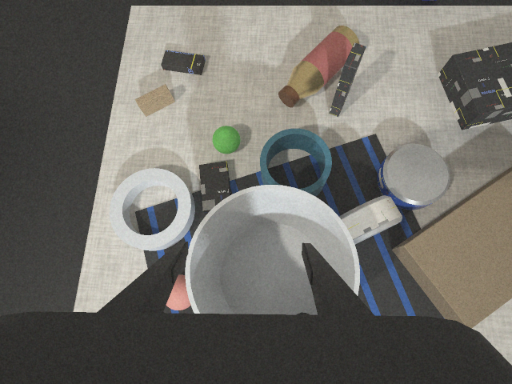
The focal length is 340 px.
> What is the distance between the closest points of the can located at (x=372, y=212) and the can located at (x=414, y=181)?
around 0.016 metres
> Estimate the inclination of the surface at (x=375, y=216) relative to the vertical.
around 87°
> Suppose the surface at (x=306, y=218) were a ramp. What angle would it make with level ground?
around 87°
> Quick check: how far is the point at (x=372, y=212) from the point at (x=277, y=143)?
around 0.157 metres
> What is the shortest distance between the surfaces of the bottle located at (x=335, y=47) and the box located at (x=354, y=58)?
around 0.019 metres
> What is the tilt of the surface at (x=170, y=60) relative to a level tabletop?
around 0°
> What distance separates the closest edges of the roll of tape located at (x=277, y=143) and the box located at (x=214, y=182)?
around 0.046 metres
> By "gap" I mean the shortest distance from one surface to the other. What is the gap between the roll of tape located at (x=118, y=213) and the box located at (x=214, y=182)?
around 0.013 metres
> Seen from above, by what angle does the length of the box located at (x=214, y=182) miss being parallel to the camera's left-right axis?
around 83°
